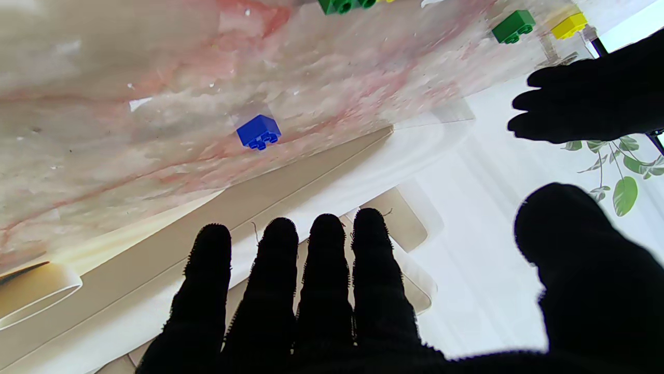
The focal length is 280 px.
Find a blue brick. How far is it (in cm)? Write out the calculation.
Location: (259, 131)
Opposite edges: (242, 143), (276, 123)
Size in pixels = √((276 − 242)² + (143 − 123)²) = 39 px
Actual size ≈ 4.0 cm
Distance = focal length × actual size ÷ size in pixels = 280 × 4.0 ÷ 39 = 28.7 cm
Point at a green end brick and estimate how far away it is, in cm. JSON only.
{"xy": [517, 25], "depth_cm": 32.5}
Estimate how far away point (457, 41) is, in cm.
32.8
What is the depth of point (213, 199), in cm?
46.2
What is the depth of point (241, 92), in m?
0.227
